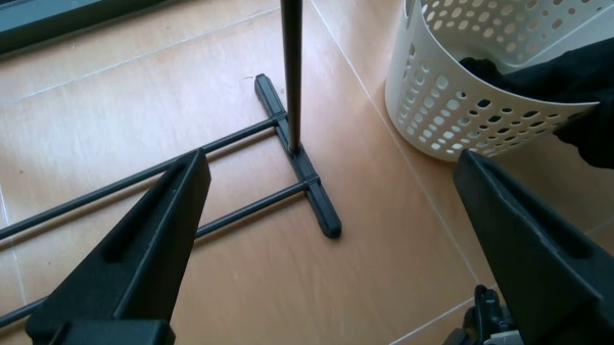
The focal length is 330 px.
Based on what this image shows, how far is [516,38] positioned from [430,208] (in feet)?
1.47

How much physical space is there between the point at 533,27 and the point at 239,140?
0.71 m

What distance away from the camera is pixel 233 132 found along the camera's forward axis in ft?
2.65

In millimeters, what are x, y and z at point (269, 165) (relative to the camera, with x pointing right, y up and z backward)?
(-90, 16, -788)

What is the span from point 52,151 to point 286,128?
1.822 feet

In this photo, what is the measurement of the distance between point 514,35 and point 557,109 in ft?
1.27

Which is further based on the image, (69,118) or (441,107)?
(69,118)

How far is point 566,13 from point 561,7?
1.7 cm

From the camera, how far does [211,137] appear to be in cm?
80.4

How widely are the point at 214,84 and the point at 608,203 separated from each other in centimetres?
99.6

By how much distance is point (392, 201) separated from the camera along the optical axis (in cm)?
76.8

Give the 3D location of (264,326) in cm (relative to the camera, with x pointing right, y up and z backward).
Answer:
(-8.7, -31.1, -67.0)

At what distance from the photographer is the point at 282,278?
704 mm

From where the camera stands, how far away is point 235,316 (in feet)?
2.22

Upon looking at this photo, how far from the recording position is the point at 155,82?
0.85 meters

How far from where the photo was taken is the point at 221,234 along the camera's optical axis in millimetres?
733

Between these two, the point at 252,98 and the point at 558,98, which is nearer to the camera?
the point at 558,98

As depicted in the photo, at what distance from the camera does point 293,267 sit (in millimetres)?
712

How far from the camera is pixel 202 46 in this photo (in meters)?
0.88

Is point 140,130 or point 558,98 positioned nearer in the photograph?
point 558,98

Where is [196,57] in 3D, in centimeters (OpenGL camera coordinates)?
(-28.9, 30.1, -87.3)
